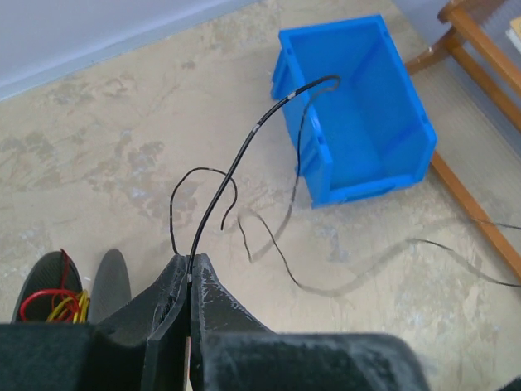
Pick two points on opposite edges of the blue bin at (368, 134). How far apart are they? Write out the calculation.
True span ≈ 24.9 cm
Edge pixels: (320, 24), (382, 193)
Apparent span = √((382 − 320)² + (193 − 24)²) = 180 px
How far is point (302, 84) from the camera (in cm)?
46.1
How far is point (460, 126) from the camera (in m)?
0.576
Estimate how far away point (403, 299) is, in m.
0.495
